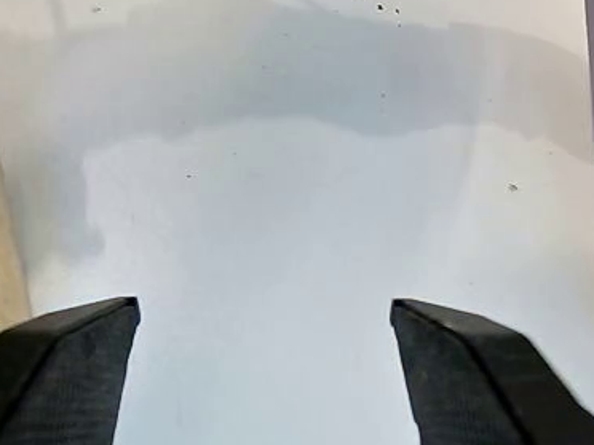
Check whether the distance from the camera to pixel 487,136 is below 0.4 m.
yep
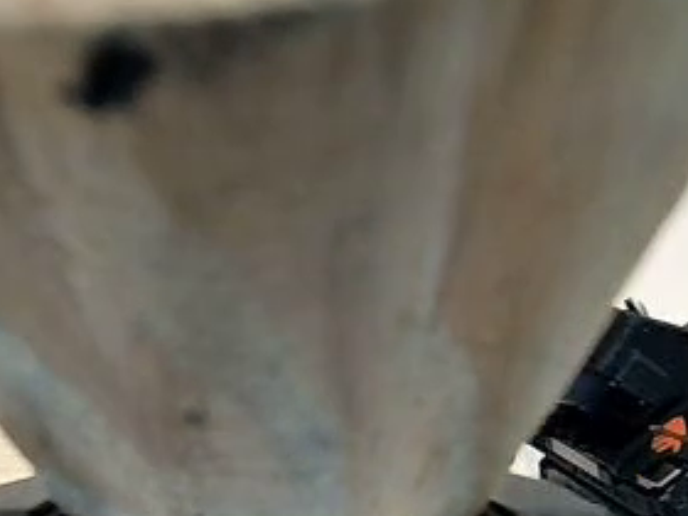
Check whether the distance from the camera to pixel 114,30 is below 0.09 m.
yep
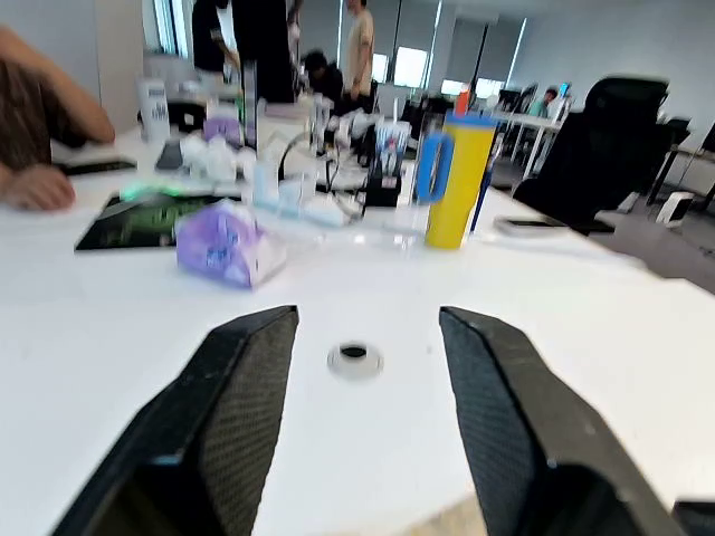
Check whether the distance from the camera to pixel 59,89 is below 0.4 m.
nope
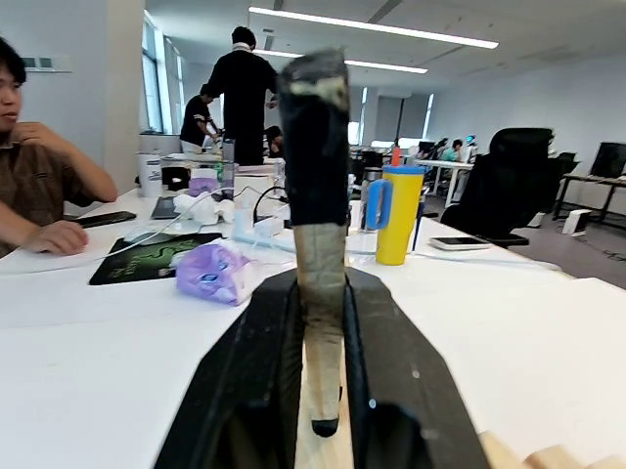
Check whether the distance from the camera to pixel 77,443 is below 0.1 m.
nope
